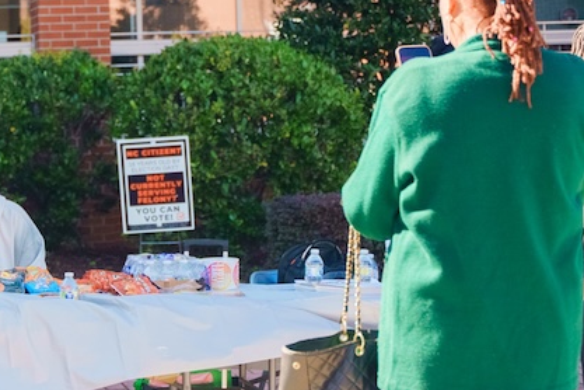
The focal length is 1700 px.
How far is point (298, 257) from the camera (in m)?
7.81
